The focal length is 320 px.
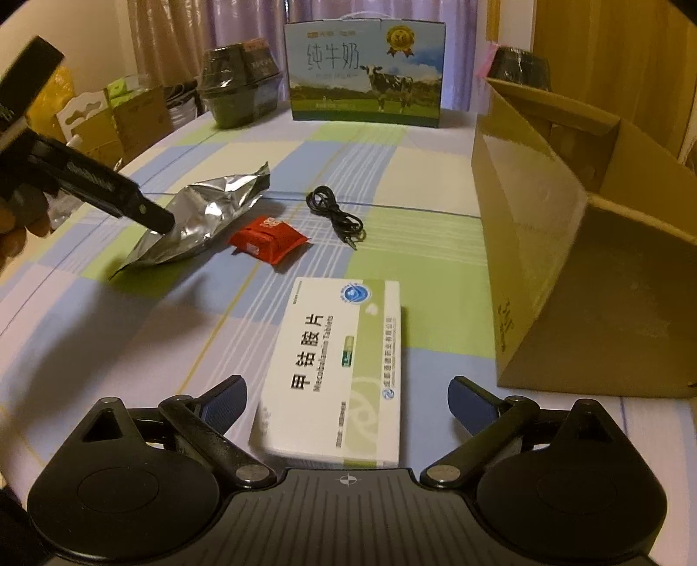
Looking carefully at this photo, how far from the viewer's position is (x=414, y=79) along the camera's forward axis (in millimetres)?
450

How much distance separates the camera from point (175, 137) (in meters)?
0.57

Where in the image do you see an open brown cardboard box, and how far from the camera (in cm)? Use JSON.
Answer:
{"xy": [566, 243], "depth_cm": 10.9}

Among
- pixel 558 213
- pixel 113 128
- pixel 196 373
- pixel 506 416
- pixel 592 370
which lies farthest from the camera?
pixel 113 128

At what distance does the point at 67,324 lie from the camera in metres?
0.23

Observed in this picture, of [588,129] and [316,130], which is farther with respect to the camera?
[316,130]

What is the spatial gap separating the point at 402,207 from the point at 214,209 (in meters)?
0.19

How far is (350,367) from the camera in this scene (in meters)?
0.15

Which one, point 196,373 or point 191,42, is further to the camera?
point 191,42

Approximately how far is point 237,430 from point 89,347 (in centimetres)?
16.5

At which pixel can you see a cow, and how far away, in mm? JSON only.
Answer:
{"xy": [392, 85], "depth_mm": 468}

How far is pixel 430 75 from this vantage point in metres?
0.44

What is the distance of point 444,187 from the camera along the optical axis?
14.16 inches

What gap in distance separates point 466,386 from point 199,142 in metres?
0.62

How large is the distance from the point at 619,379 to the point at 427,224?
22.3 centimetres

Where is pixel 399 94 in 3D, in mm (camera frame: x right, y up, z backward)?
(91, 355, -479)

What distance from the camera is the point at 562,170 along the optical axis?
11.1 centimetres

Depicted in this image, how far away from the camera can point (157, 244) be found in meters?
0.24

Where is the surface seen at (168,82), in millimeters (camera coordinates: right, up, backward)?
(-1030, 1264, -1366)
